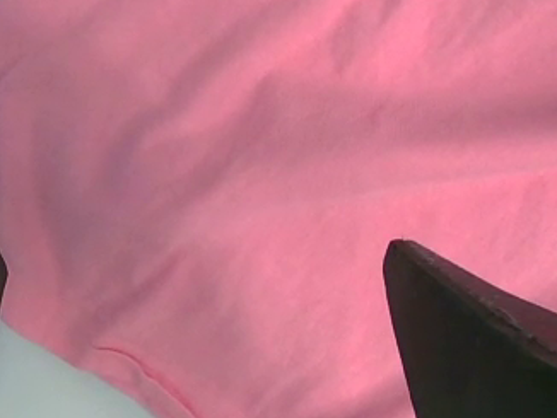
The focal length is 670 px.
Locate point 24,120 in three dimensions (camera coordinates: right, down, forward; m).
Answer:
(-0.106, -0.037, 0.267)

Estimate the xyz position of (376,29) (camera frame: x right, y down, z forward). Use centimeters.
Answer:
(3.6, -6.7, 25.2)

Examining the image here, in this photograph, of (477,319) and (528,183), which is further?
(528,183)

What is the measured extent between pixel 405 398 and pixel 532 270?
7.2 centimetres

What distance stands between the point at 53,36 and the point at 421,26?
143 millimetres

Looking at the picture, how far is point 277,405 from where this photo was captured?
0.292 metres

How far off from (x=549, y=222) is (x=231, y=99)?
12.9cm

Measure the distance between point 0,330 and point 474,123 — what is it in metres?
0.220

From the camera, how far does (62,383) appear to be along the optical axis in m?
0.298

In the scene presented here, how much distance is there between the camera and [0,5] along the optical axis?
0.256m

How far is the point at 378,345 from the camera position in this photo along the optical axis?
0.282 m

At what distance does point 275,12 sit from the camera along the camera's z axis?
0.826 feet

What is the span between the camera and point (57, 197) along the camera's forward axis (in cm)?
27.5

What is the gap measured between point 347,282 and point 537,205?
0.252 feet

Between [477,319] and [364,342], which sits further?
[364,342]

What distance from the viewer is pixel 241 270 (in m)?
0.278

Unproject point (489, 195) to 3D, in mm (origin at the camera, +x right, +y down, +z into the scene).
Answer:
(79, -6, 264)

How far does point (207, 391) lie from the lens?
11.53 inches

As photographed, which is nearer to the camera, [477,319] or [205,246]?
[477,319]

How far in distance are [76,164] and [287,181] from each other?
0.289ft

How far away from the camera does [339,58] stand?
0.836 ft

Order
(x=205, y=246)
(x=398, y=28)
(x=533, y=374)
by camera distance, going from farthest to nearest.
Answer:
(x=205, y=246), (x=398, y=28), (x=533, y=374)

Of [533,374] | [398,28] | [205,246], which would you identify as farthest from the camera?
[205,246]
